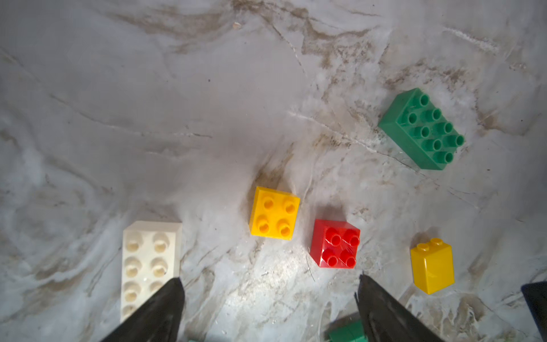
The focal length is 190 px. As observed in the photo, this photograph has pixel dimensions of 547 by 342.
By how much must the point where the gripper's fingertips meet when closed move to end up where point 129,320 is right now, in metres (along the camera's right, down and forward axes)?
(-0.050, -0.003, -0.028)

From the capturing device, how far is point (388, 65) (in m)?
0.164

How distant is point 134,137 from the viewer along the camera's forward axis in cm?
13.4

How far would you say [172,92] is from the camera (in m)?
0.135

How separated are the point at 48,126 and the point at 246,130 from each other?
0.417ft

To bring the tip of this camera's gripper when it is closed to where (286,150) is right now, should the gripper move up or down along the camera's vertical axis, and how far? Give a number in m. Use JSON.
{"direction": "up", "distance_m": 0.071}

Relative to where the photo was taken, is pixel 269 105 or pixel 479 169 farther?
pixel 479 169

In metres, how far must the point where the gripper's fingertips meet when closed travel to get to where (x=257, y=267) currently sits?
0.072

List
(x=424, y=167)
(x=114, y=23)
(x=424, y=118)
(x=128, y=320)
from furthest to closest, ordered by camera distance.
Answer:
(x=424, y=167) > (x=424, y=118) > (x=114, y=23) > (x=128, y=320)

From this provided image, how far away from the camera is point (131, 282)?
126 millimetres

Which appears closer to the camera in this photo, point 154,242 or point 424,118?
point 154,242

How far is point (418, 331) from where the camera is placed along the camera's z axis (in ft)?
0.201

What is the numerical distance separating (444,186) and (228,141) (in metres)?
0.214

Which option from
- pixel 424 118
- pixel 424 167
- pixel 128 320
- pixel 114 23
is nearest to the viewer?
pixel 128 320

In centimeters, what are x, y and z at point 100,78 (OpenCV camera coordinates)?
(-11.2, -6.2, 12.6)

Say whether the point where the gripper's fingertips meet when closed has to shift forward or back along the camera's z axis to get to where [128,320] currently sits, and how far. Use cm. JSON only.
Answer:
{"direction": "back", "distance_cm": 2.8}

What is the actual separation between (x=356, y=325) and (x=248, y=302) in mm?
108

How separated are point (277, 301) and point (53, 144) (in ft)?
0.652

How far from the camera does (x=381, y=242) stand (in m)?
0.184

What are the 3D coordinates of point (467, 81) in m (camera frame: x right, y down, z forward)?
(0.187, -0.085, 0.182)

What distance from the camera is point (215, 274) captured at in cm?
15.7

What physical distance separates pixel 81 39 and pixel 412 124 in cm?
23.5

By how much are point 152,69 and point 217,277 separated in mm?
153

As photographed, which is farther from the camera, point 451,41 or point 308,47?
point 451,41

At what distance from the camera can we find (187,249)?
0.150 meters

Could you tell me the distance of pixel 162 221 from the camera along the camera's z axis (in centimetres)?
14.5

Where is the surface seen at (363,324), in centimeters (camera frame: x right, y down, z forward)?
(4.3, 6.3, 8.8)
